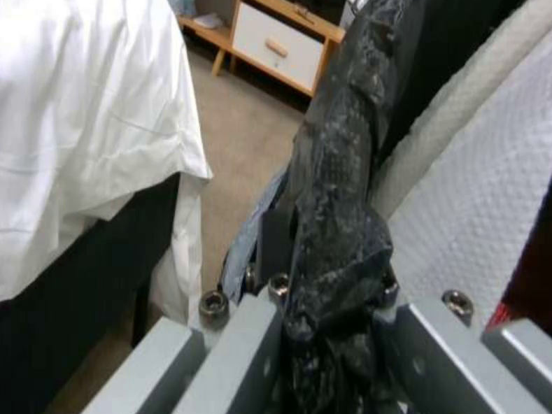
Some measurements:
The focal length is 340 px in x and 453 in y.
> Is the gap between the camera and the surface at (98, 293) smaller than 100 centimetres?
yes
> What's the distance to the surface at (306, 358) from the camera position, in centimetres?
8.7
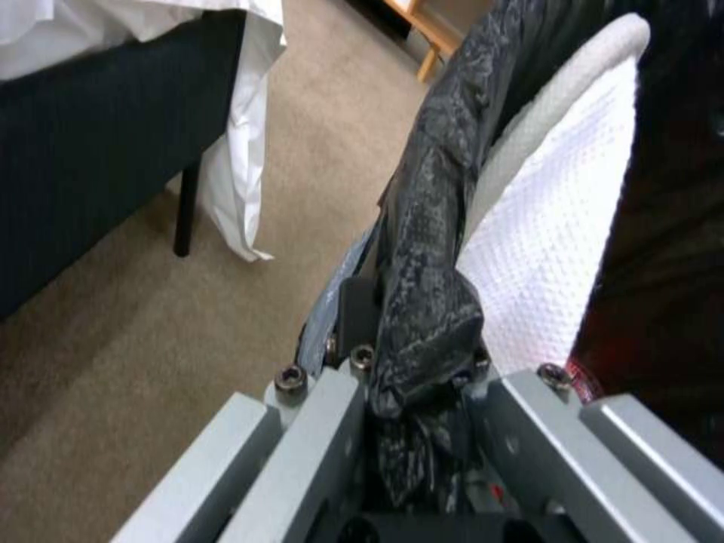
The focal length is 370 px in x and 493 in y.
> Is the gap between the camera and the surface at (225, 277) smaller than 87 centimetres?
yes
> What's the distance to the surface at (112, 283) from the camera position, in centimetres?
55.8
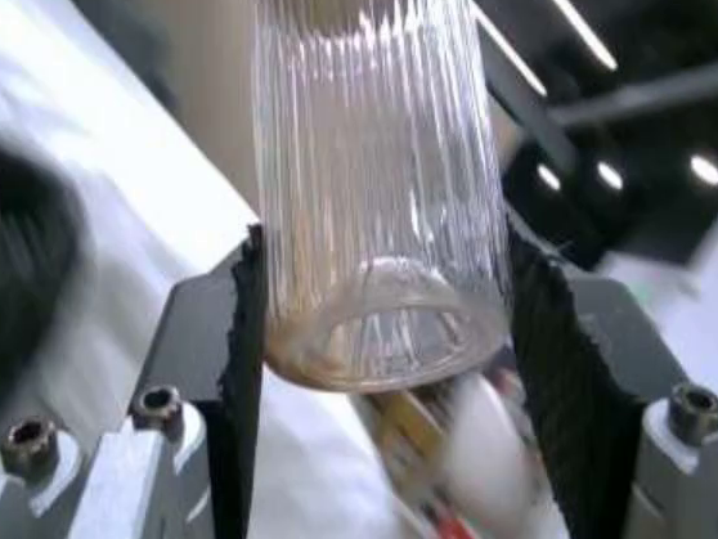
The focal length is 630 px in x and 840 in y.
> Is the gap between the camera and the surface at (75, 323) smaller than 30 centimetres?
no
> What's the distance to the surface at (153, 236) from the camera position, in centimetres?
65.7
